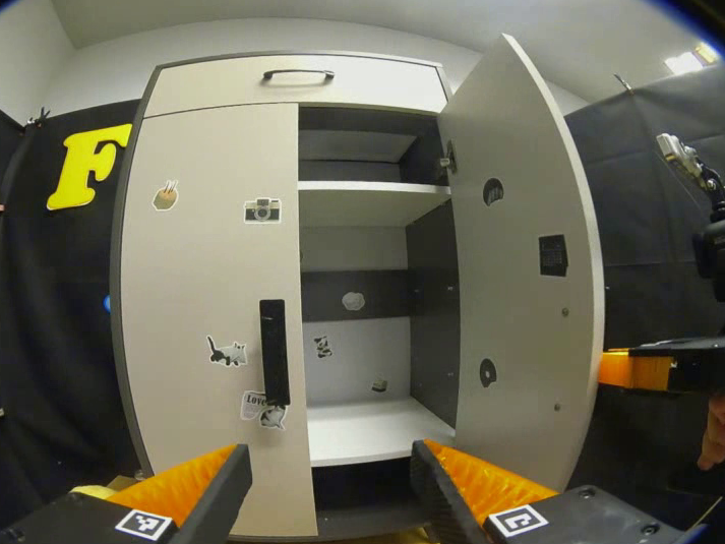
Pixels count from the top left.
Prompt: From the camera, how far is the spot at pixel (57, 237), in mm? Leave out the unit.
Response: 618

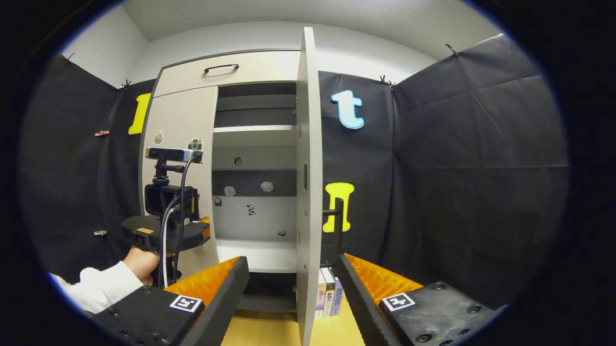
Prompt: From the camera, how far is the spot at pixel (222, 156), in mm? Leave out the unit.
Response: 694

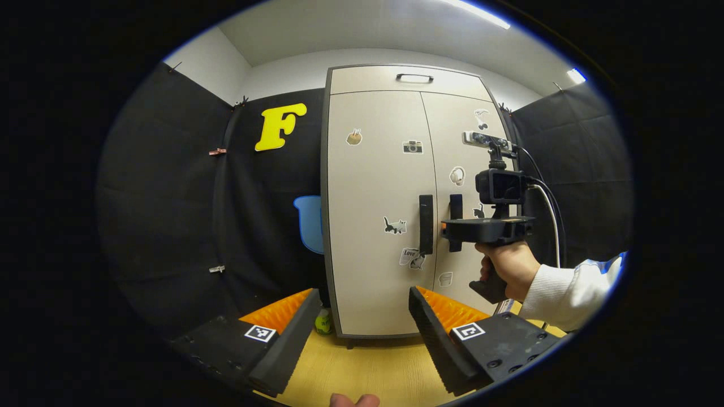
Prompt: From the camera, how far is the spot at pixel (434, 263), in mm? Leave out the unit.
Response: 406

